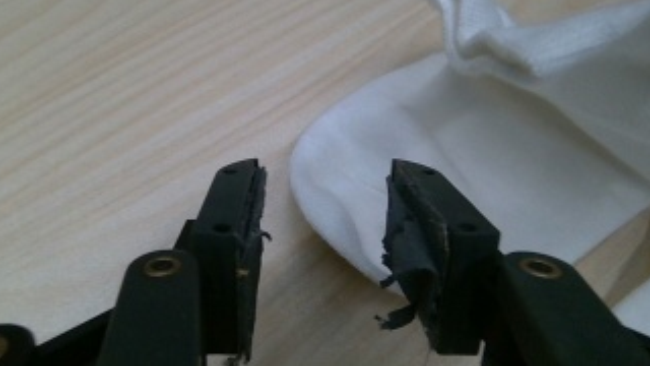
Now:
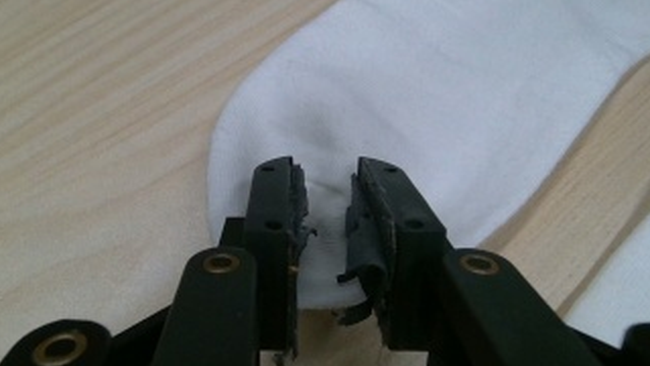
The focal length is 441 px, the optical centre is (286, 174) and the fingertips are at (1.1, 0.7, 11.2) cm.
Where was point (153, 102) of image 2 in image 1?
[144, 175]
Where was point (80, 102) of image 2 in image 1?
[73, 171]
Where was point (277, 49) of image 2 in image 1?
[269, 126]
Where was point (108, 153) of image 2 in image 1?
[98, 225]
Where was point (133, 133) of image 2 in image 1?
[123, 205]
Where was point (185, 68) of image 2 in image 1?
[177, 141]
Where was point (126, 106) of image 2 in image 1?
[118, 178]
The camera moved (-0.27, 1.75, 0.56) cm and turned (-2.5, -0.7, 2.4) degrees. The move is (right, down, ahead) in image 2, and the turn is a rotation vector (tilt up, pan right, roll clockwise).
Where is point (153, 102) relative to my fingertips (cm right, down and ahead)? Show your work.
In image 1: (144, 175)
Lens distortion: small
Corrected for the turn = (144, 175) rotated by (2.5, 0.7, -2.4) degrees = (150, 162)
Shift in y = 162 - 102 = 60 px
Pixels from centre = 162 - 174 = -12 px
Depth = (focal length × move down - pixels from centre × move ahead) / shift = (441 × 1.75 - (-12) × 0.56) / 60 = (771.75 - (-6.72)) / 60 = 778.47 / 60 = 13.0 cm
Right of the camera = (x - centre x) × depth / focal length = (153 - 286) × 13.0 / 441 = -3.9 cm
Down from the camera = (y - centre y) × depth / focal length = (102 - 174) × 13.0 / 441 = -2.1 cm
Offset = (right, down, depth) - fingertips = (-3.9, -2.1, 13.0) - (1.1, 0.7, 11.2) = (-5.0, -2.8, 1.8) cm
Between the fingers? no
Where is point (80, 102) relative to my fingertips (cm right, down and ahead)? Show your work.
In image 1: (73, 171)
Lens distortion: small
Corrected for the turn = (73, 171) rotated by (2.5, 0.7, -2.4) degrees = (79, 161)
Shift in y = 161 - 102 = 59 px
Pixels from centre = 161 - 174 = -13 px
Depth = (focal length × move down - pixels from centre × move ahead) / shift = (441 × 1.75 - (-13) × 0.56) / 59 = (771.75 - (-7.28)) / 59 = 779.03 / 59 = 13.2 cm
Right of the camera = (x - centre x) × depth / focal length = (80 - 286) × 13.2 / 441 = -6.2 cm
Down from the camera = (y - centre y) × depth / focal length = (102 - 174) × 13.2 / 441 = -2.2 cm
Offset = (right, down, depth) - fingertips = (-6.2, -2.2, 13.2) - (1.1, 0.7, 11.2) = (-7.3, -2.9, 2.0) cm
Between the fingers? no
